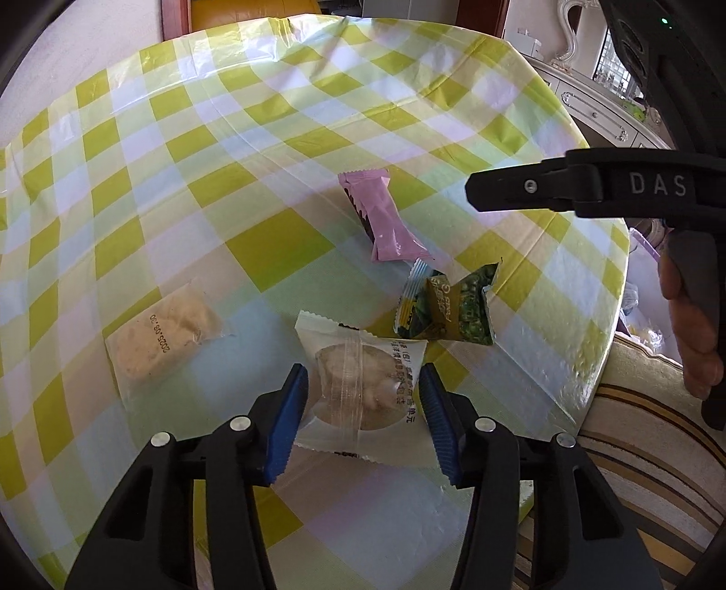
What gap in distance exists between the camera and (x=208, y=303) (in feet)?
0.45

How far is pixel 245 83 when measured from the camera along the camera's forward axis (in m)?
0.29

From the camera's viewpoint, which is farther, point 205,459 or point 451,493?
point 451,493

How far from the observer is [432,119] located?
1.012 ft

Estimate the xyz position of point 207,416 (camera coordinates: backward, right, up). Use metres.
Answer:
(-0.115, -0.078, -0.057)

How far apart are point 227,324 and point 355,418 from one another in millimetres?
90

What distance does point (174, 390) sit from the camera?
11.9cm

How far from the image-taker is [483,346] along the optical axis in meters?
0.15

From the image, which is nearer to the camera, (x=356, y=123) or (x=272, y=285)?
(x=272, y=285)

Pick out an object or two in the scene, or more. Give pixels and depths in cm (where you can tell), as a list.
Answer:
- pink packet (380,213): 16.6 cm
- white dresser (603,108)
- striped rug (648,463)
- green packet (448,308): 13.1 cm
- clear-wrapped beige biscuit (159,331)
- white-wrapped pastry packet (364,386): 10.6 cm

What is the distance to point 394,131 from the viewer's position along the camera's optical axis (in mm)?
286

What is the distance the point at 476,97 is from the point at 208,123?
0.37 meters

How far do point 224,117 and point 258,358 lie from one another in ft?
1.06

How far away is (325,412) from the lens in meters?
0.10

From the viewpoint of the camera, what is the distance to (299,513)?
97mm

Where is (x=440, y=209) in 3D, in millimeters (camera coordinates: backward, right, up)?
(-213, 62, 75)

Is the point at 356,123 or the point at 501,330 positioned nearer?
the point at 501,330

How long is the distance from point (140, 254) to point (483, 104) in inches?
17.55
